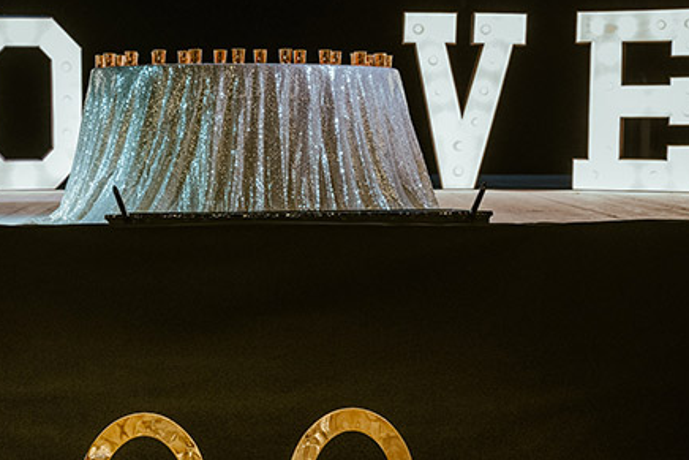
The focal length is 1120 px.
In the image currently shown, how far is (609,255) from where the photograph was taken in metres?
2.89

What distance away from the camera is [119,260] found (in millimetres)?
2737

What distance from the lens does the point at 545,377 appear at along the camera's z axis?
2861 mm

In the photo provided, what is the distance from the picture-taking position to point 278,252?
2784 mm

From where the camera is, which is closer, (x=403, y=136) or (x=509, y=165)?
(x=403, y=136)

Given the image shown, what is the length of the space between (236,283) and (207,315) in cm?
11

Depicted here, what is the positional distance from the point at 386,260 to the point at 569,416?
609 millimetres

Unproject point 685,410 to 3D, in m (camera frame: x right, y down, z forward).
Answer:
(0.86, 0.46, 2.90)

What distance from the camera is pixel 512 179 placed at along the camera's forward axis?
640 cm

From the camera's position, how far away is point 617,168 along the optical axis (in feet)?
17.8

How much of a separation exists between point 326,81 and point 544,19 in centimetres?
304

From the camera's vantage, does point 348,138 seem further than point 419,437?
Yes

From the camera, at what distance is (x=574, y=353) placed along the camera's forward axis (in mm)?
2882

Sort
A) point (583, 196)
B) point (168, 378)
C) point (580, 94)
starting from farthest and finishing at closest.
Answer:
point (580, 94) → point (583, 196) → point (168, 378)

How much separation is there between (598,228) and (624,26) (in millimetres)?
2703

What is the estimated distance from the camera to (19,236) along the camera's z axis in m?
2.70

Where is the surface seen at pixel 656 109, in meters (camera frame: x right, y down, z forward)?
(1.42, -0.55, 5.27)

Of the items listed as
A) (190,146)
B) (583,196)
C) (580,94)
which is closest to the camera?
(190,146)

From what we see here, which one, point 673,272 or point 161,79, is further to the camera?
point 161,79

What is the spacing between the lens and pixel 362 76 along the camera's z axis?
413 centimetres

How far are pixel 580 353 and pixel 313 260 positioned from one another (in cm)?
72

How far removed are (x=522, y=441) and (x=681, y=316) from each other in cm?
52

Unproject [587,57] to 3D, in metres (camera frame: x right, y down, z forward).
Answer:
(1.42, -1.01, 6.75)
